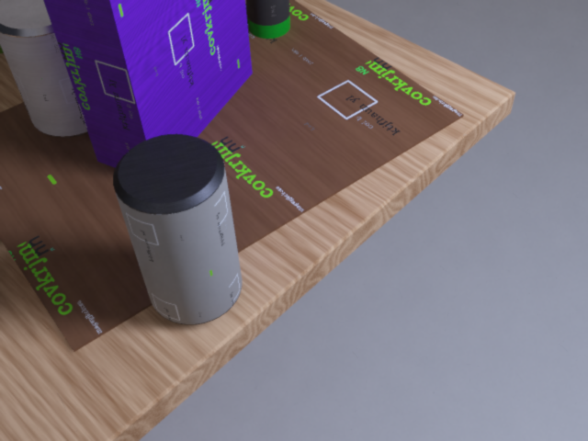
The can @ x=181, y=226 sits 0.408 metres from the camera.
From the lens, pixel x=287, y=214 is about 0.552 metres away.
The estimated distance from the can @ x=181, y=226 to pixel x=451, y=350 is 0.905 metres.
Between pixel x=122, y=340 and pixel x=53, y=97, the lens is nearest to pixel x=122, y=340.
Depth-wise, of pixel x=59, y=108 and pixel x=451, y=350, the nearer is pixel x=59, y=108.
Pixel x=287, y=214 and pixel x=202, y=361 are 0.138 metres apart.
